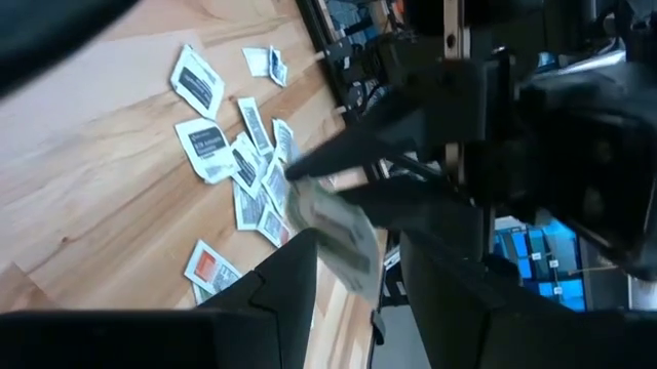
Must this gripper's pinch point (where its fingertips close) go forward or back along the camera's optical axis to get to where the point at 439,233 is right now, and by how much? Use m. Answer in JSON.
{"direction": "forward", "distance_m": 0.035}

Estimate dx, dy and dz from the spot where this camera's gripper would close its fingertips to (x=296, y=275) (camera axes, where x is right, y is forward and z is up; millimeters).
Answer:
(-18, -36, 0)

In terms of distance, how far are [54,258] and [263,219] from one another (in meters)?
0.182

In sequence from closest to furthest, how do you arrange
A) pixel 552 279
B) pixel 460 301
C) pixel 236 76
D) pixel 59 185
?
pixel 460 301, pixel 59 185, pixel 236 76, pixel 552 279

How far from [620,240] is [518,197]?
0.128ft

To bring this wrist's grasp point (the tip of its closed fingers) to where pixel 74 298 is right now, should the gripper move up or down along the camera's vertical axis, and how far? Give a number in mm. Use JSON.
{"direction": "down", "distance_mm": 41}

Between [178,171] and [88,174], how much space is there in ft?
0.220

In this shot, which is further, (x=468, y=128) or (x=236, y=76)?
(x=236, y=76)

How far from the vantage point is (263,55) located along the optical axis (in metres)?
0.425

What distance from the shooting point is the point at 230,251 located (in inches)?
11.46

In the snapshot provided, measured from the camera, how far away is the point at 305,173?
0.128m

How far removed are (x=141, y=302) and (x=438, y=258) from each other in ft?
0.662

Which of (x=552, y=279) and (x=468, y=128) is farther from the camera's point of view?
(x=552, y=279)

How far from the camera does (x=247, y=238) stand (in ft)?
1.039

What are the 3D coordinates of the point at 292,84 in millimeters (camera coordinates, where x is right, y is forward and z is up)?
(-56, 485, 151)

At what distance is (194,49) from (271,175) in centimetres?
14.5

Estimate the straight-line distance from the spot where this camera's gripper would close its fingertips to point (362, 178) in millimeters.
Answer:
562

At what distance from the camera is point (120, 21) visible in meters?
0.244

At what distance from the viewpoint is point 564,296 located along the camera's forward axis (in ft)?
14.097

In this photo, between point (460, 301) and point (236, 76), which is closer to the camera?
point (460, 301)

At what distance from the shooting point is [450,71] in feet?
0.423

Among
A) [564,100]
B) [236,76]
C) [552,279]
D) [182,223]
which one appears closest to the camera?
[564,100]

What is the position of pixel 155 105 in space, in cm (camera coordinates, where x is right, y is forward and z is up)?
(-13.5, 25.5, 6.4)

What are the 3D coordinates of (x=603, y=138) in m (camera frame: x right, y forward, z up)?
(0.092, 0.111, 0.017)

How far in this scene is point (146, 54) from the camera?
0.258 metres

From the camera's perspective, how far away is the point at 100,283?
18.9 centimetres

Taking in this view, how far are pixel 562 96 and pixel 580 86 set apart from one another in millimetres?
16
